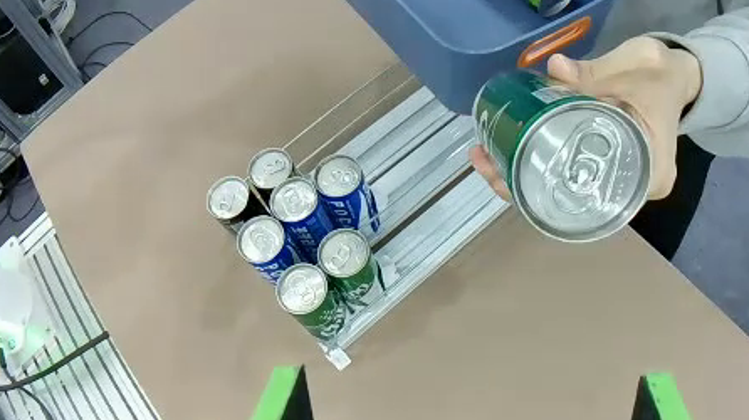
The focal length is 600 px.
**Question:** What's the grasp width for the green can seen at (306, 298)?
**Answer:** 4.5 cm

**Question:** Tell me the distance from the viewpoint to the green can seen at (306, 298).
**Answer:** 56.7 cm

